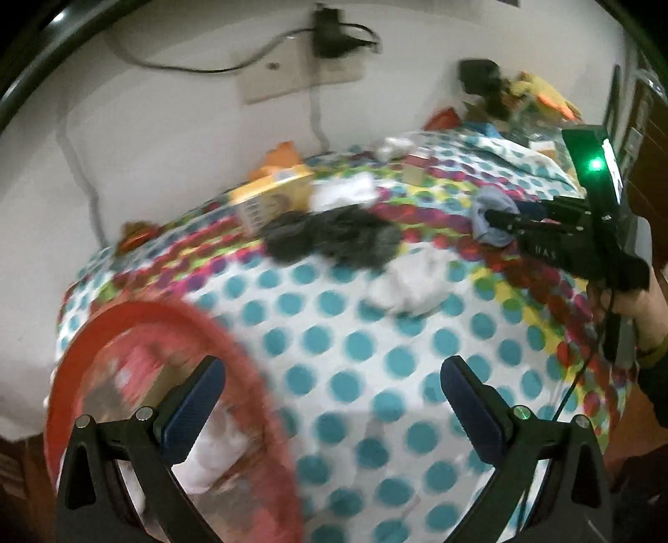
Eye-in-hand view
the spot at pixel (524, 327) depth ... 17.9 centimeters
the spot at pixel (304, 196) z distance from camera ... 26.4 centimeters
the spot at pixel (480, 119) observed depth ... 37.8 centimeters
closer one (the spot at pixel (210, 399), the spot at pixel (538, 389)) ... the spot at pixel (210, 399)
depth order the spot at pixel (478, 100) vs the spot at pixel (188, 392) - farther ... the spot at pixel (478, 100)
the spot at pixel (480, 119) to the spot at pixel (304, 196) straight line ... 42.1 centimeters
